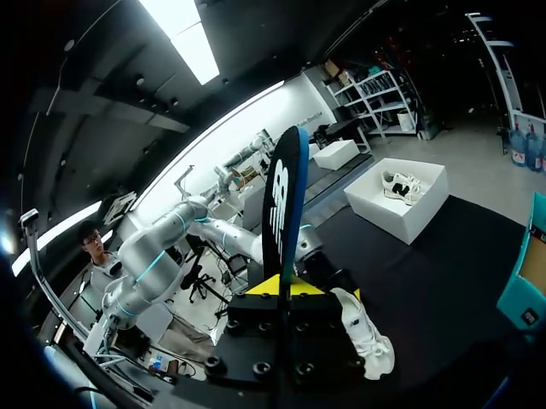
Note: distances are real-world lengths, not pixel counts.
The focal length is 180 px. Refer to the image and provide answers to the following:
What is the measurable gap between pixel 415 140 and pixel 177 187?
3910 millimetres

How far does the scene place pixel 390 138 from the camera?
3266 millimetres

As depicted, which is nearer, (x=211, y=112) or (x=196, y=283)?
(x=196, y=283)

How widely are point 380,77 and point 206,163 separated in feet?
14.39

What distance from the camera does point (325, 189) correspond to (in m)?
1.30

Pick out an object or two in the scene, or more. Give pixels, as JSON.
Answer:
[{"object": "insole", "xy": [283, 205]}]

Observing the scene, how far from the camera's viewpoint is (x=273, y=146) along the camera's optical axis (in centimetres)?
158.7

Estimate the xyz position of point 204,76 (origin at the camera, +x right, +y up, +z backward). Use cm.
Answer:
(-99.9, 163.6, -157.0)

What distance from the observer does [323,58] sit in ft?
11.25

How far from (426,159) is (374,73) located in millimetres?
1881

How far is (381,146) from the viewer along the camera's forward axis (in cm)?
319.7

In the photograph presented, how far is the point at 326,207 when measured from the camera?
1.07 metres

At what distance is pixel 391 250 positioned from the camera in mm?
544

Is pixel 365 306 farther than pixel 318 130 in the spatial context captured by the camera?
No

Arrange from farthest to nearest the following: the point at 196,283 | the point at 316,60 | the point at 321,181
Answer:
1. the point at 316,60
2. the point at 196,283
3. the point at 321,181

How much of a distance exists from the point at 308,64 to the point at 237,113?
8.123 ft

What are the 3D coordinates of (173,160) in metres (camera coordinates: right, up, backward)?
(-2.990, 1.310, -3.971)

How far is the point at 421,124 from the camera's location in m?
2.23
